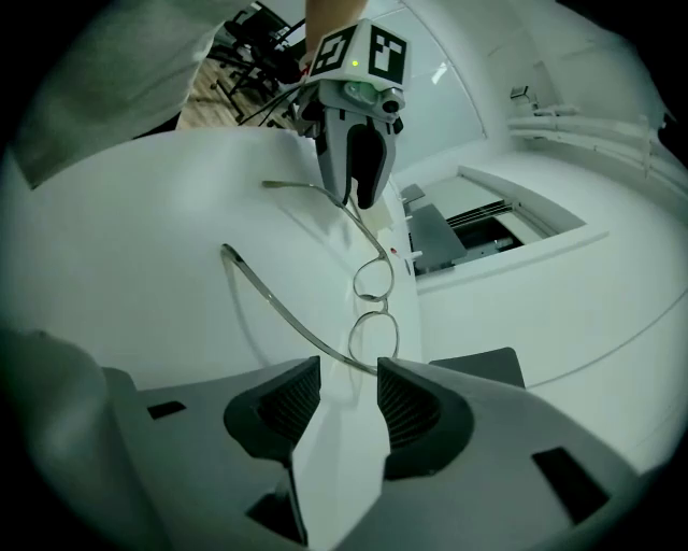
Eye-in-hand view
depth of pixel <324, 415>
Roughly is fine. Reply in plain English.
Pixel <324, 415> lies at roughly 12 centimetres from the camera.
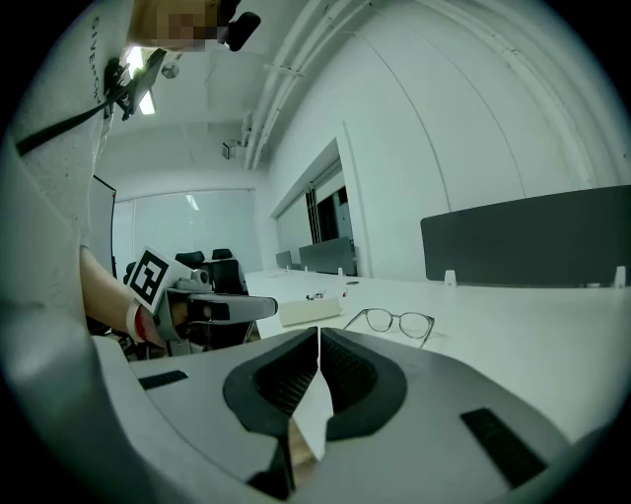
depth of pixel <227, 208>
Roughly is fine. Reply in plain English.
Pixel <227, 208> lies at roughly 252 centimetres from the camera.
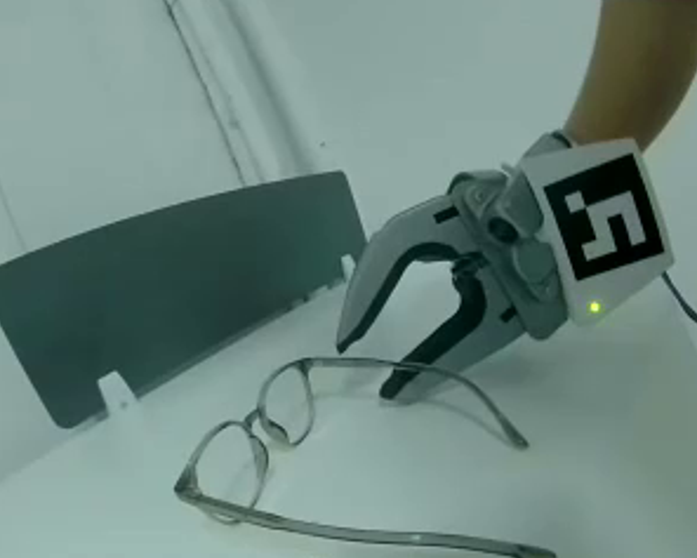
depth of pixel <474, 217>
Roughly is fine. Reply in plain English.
Pixel <474, 217> lies at roughly 22 centimetres from the camera.
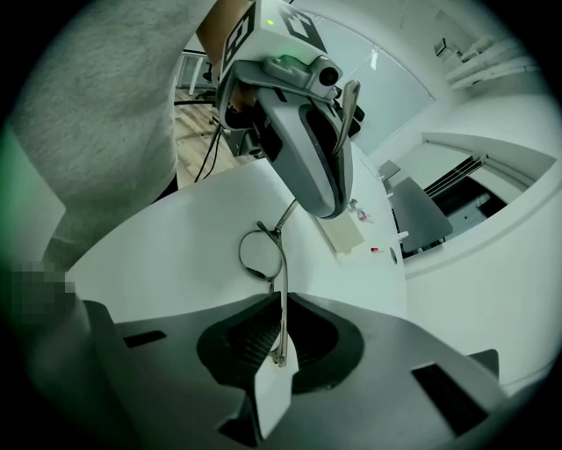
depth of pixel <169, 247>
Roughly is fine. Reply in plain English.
Pixel <169, 247> lies at roughly 10 centimetres from the camera.
